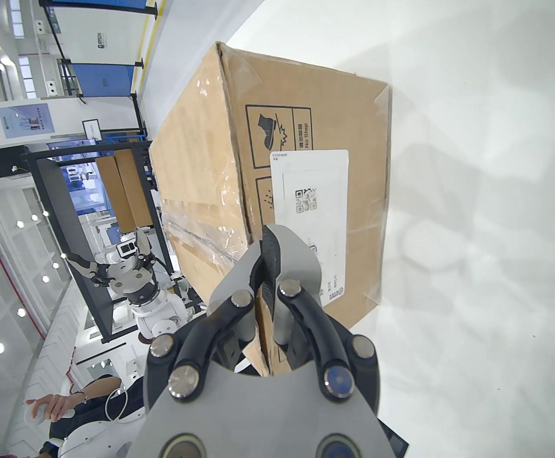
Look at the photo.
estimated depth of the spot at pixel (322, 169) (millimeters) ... 148
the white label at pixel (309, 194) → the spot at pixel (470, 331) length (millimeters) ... 197
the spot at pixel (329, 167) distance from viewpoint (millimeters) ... 151
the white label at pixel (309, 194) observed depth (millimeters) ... 147
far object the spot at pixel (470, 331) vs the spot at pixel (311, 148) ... spot at pixel (470, 331)
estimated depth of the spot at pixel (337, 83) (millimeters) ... 137
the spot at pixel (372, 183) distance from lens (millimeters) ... 185
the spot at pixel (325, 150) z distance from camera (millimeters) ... 145
